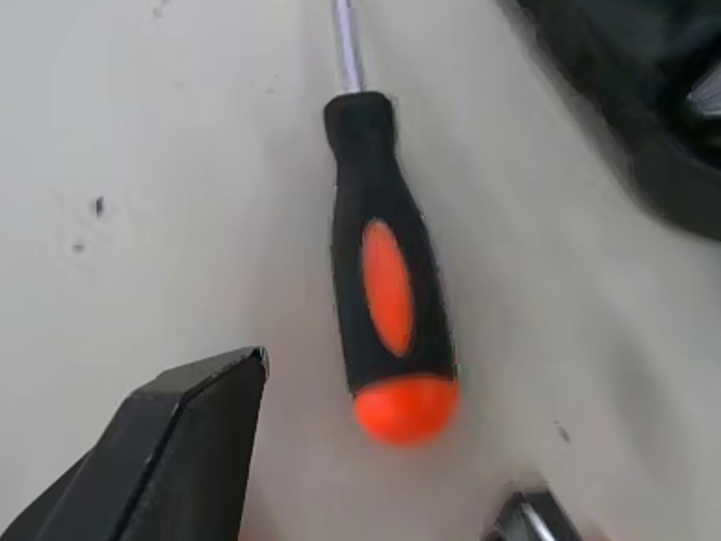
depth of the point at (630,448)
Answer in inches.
It's 5.8in away.
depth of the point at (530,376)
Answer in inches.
The point at (530,376) sits about 6.2in away.
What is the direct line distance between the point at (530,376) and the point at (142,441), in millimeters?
Best guess: 103mm.
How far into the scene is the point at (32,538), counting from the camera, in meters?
Looks like 0.063m.
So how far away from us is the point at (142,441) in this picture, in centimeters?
About 7.2cm.
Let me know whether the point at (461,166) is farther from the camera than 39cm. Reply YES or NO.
NO
